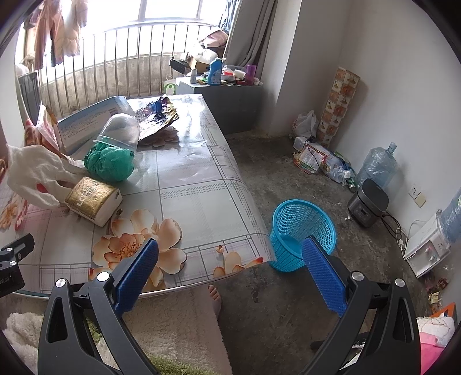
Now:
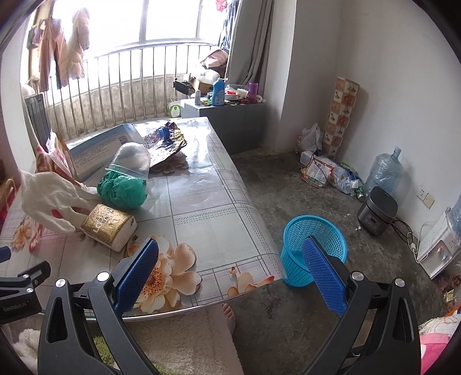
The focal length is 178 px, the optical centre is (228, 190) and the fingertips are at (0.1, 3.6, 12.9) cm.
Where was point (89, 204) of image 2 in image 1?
[75, 178]
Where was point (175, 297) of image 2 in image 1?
[157, 276]
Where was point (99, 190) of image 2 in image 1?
[86, 162]
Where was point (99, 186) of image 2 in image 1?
[86, 159]
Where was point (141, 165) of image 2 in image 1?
[130, 138]
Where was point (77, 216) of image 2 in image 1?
[62, 190]
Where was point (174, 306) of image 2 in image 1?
[157, 285]
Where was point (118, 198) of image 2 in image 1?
[104, 171]
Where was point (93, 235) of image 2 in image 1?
[77, 209]
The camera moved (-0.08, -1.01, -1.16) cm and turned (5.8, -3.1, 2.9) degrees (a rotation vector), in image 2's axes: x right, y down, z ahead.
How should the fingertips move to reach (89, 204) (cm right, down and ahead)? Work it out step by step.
In image 1: (75, 178)
Lens distortion: too large to triangulate
Estimated depth ≈ 23.2 cm
Right of the camera ≈ -23.5 cm
Down from the camera ≈ 2.4 cm
From the fingertips = (right, down, depth) - fingertips = (-23.5, 2.4, 23.2) - (0.1, 3.6, 12.9) = (-23.6, -1.2, 10.3) cm
Between the fingers? no
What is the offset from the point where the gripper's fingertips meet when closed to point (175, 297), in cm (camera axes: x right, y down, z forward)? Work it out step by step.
In image 1: (157, 276)
Lens distortion: too large to triangulate
Estimated depth ≈ 16.8 cm
Right of the camera ≈ -6.1 cm
Down from the camera ≈ 12.1 cm
From the fingertips = (right, down, depth) - fingertips = (-6.1, 12.1, 16.8) - (0.1, 3.6, 12.9) = (-6.2, 8.5, 3.9) cm
Between the fingers? no
